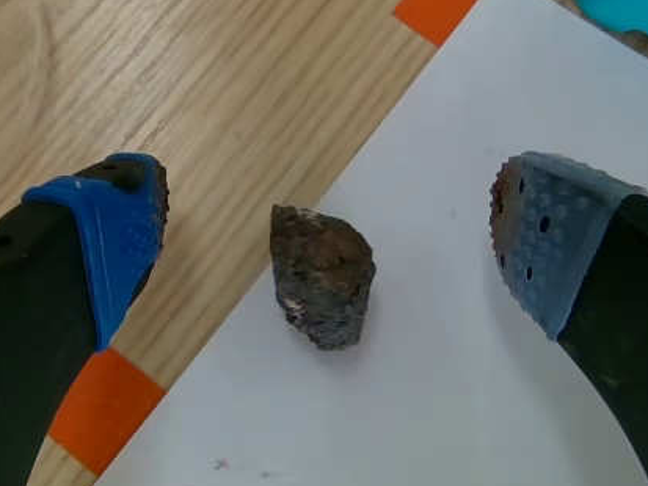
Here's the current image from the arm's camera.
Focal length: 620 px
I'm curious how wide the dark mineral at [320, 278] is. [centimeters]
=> Approx. 1.8 cm.
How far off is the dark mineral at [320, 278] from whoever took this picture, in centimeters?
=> Approx. 10.7 cm.
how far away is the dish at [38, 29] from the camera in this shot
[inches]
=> Approx. 5.5 in.
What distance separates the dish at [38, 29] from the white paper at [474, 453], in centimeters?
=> Approx. 13.0 cm.
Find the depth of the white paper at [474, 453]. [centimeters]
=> Approx. 12.0 cm.
